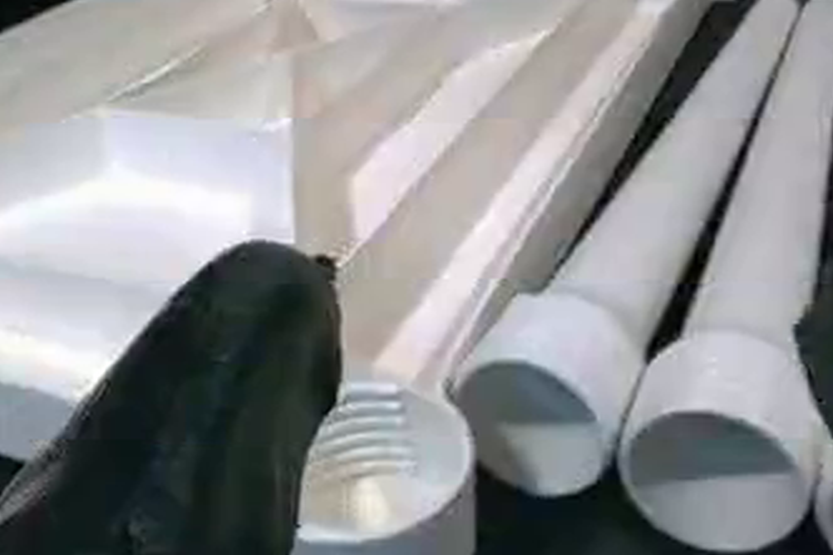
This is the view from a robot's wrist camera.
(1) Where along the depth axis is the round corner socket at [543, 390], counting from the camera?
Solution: ~290 millimeters
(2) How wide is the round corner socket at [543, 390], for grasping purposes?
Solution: ~47 millimeters
